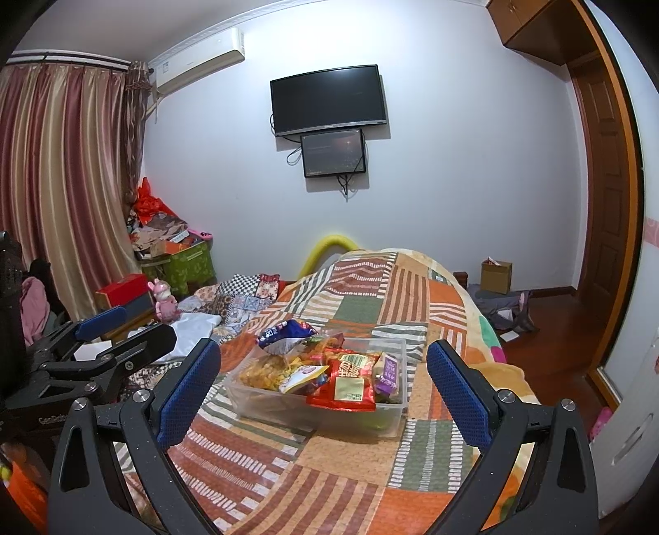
<question>Can you tell how far the point at (442,101) is from the camera?</question>
<answer>1.26 m.</answer>
<question>how far between the point at (147,196) and the point at (165,363)</question>
<answer>1.81 m.</answer>
<question>How far is the point at (405,457) from me, looking through this camera?</question>
<answer>0.25 m.</answer>
<question>Who is nearer to the camera, the point at (214,268) or the point at (428,247)?</question>
<answer>The point at (428,247).</answer>
<question>Looking at this photo, what's the depth of the point at (147,196)?</question>
<answer>1.81 m.</answer>
<question>How far does the point at (165,363) lie from the point of view of this shot?</question>
<answer>0.70 m.</answer>
<question>Tell me the distance from the viewpoint to the point at (223,405).</question>
<answer>0.38 m.</answer>
